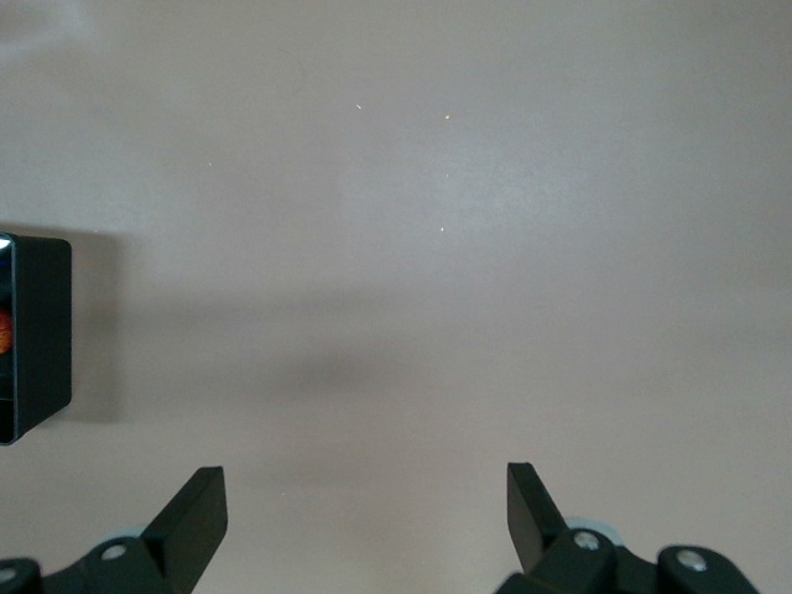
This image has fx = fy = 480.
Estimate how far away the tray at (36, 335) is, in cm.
56.7
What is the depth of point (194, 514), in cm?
12.6
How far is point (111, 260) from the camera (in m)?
0.614
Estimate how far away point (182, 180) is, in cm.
59.8
